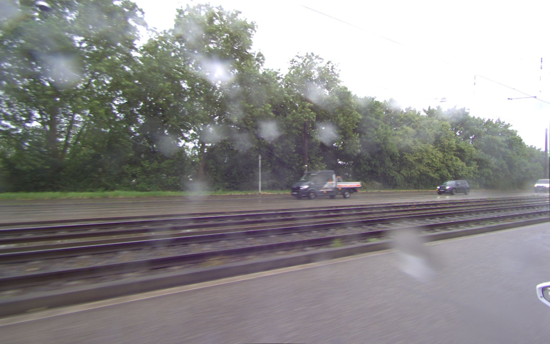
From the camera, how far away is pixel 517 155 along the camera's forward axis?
49952 millimetres

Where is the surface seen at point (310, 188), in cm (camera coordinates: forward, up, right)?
(2220, -111, 266)

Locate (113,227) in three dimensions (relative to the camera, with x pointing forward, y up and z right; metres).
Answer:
(8.01, -1.46, -4.63)

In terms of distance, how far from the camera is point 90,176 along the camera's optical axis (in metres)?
24.5

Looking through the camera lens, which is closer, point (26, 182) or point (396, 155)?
point (26, 182)

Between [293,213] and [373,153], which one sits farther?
[373,153]

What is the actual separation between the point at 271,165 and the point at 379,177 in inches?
631

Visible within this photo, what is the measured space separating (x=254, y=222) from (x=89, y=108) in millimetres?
16730

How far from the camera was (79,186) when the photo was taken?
23.4m

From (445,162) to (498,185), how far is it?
49.2 ft

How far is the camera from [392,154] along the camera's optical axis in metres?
37.0

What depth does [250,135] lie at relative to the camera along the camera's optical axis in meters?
27.0

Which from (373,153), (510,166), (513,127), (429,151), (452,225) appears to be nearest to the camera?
(452,225)

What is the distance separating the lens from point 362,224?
29.1ft

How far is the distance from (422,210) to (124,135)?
21537 mm

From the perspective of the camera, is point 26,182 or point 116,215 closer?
point 116,215

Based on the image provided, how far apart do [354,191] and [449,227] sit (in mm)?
15879

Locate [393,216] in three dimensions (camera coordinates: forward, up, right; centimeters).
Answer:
(993, -144, 411)

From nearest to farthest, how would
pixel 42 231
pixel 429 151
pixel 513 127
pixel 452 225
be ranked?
pixel 42 231 < pixel 452 225 < pixel 429 151 < pixel 513 127

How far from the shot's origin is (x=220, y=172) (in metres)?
31.6

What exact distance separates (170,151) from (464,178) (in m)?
43.5

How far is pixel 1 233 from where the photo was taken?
7.01m

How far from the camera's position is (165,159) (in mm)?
25999
